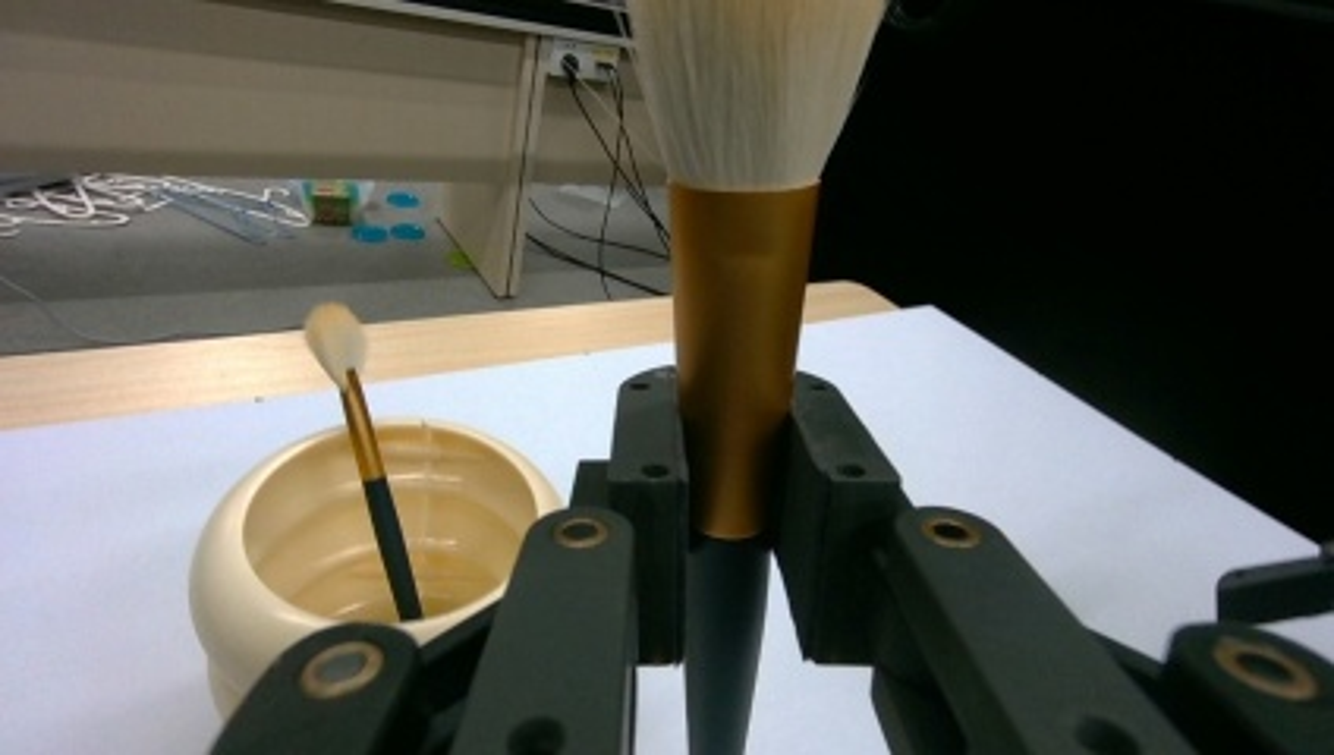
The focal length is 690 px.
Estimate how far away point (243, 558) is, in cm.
17.2
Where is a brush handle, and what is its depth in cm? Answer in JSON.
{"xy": [385, 526], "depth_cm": 21.4}
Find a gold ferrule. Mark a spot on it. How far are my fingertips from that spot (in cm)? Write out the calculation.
Where the fingertips would meet: at (724, 423), depth ≈ 11.4 cm
Gold ferrule: at (744, 231), depth ≈ 7.8 cm
Forward = object depth − fingertip depth = 7.8 − 11.4 = -3.6 cm
Right of the fingertips ≈ -0.1 cm
Down from the fingertips ≈ -2.4 cm
Distance = √(forward² + right² + down²) = √((-3.6)² + (-0.1)² + (-2.4)²) = 4.3 cm
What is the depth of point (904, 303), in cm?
134.7
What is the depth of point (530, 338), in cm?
51.5
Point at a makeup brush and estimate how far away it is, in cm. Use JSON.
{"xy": [335, 338], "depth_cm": 20.6}
